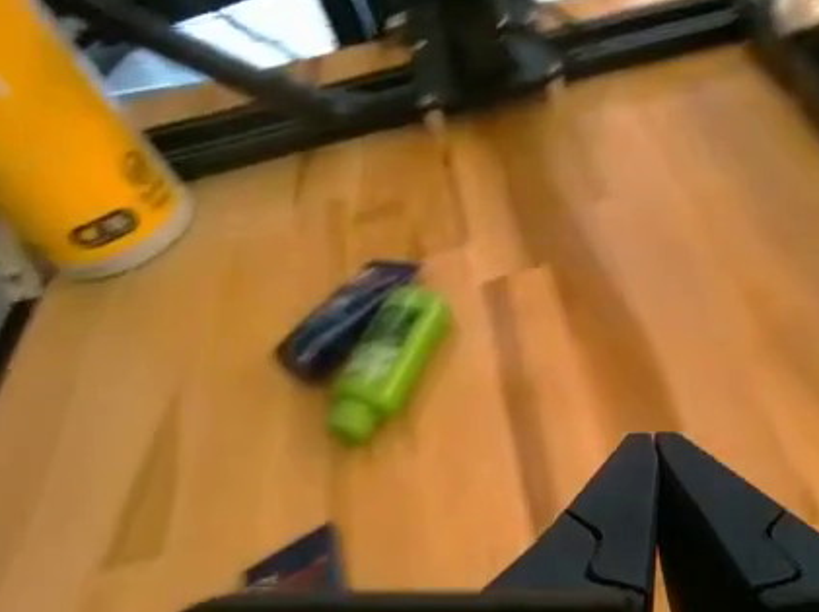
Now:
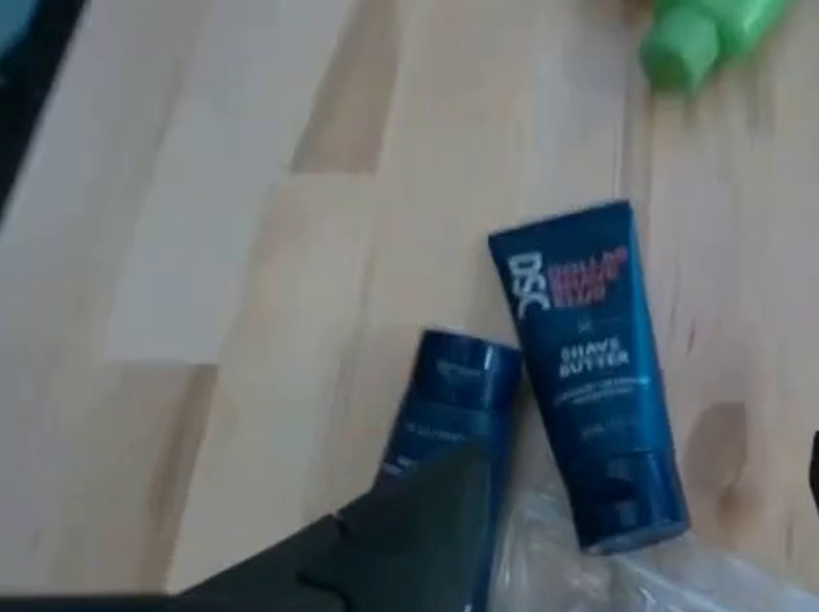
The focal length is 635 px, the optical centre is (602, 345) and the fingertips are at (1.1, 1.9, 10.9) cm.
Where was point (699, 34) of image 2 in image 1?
[356, 414]
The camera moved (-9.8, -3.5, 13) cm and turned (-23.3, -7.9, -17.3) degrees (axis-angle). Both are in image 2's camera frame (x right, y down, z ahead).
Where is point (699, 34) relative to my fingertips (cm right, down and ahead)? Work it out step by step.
In image 1: (356, 414)
Lens distortion: small
With the camera's turn undone = (356, 414) rotated by (23.3, 7.9, 17.3) degrees = (471, 89)
Shift in x = 471 - 699 = -228 px
Pixels from centre = 471 - 602 = -131 px
Depth = (focal length * move right - pixels from centre * move ahead) / shift = (635 * (-9.8) - (-131) * 13) / (-228) = (-6223 - (-1703)) / (-228) = -4520 / (-228) = 19.8 cm
Right of the camera = (x - centre x) * depth / focal length = (699 - 602) * 19.8 / 635 = 3.0 cm
Down from the camera = (y - centre y) * depth / focal length = (34 - 345) * 19.8 / 635 = -9.7 cm
Offset = (right, down, depth) - fingertips = (3.0, -9.7, 19.8) - (1.1, 1.9, 10.9) = (1.9, -11.6, 8.9) cm
Between the fingers? no
